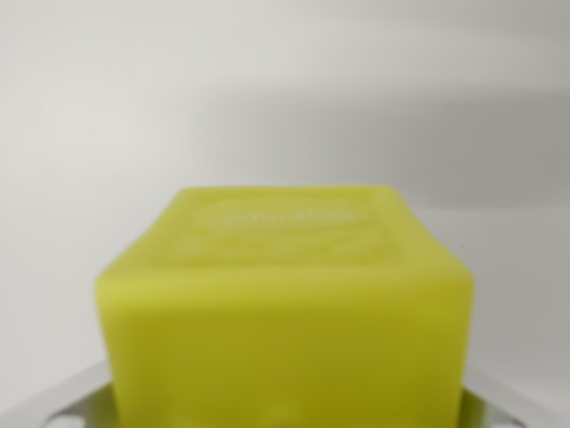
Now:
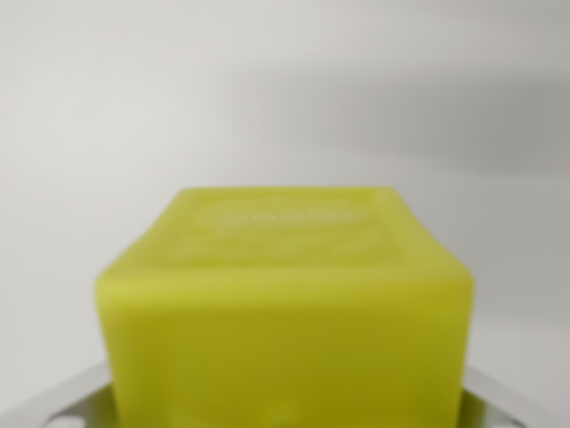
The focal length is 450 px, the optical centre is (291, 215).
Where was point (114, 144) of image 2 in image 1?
[65, 160]
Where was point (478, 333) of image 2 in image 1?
[520, 389]
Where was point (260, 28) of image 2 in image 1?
[249, 11]
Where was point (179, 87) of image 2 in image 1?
[146, 89]
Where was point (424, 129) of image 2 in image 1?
[459, 141]
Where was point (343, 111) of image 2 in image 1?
[355, 119]
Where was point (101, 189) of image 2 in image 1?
[50, 217]
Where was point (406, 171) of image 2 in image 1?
[435, 194]
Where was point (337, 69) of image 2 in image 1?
[349, 64]
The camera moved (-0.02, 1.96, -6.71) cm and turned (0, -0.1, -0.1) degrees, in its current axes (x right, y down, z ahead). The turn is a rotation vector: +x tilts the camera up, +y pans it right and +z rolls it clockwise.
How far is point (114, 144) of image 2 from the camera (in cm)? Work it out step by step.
Match in image 1: (65, 160)
Lens distortion: small
Without the rotation = (65, 160) rotated by (0, 0.1, 0.1) degrees = (66, 160)
Shift in x = 66 − 114 = -48 px
Pixels from centre = 66 − 291 = -225 px
Depth = (focal length × move right − pixels from centre × move ahead) ÷ shift = (450 × (-0.02) − (-225) × (-6.71)) ÷ (-48) = (-9 − 1509.75) ÷ (-48) = -1518.75 ÷ (-48) = 31.6 cm
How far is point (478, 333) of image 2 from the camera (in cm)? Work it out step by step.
Match in image 1: (520, 389)
Lens distortion: small
Without the rotation = (520, 389) rotated by (0, 0.1, 0.1) degrees = (521, 390)
Shift in y = 390 − 333 = 57 px
Pixels from centre = 390 − 215 = 175 px
Depth = (focal length × move down − pixels from centre × move ahead) ÷ shift = (450 × 1.96 − 175 × (-6.71)) ÷ 57 = (882 − (-1174.25)) ÷ 57 = 2056.25 ÷ 57 = 36.1 cm
